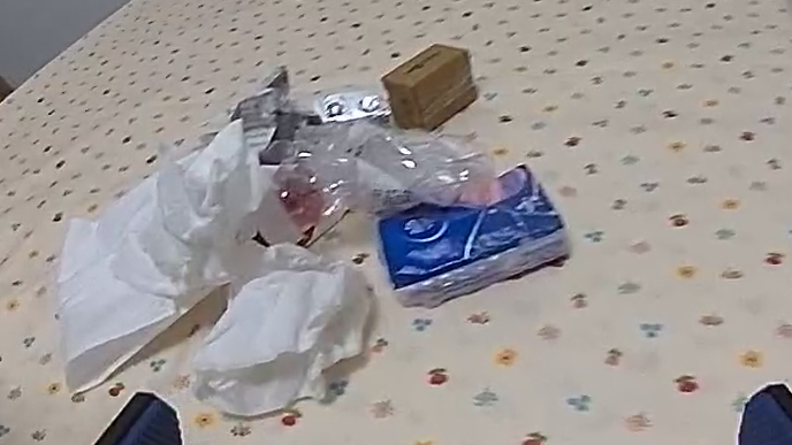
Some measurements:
Hey, quick question: would the small box seen at (434, 85) be too wide for the gripper if the fingers open to 1 inch? yes
Which direction on screen, down or up, brings the small box seen at (434, 85) to the tissue packet seen at (441, 252)? down
Is the tissue packet seen at (441, 252) too wide for the robot's fingers, which open to 0.8 inches? yes
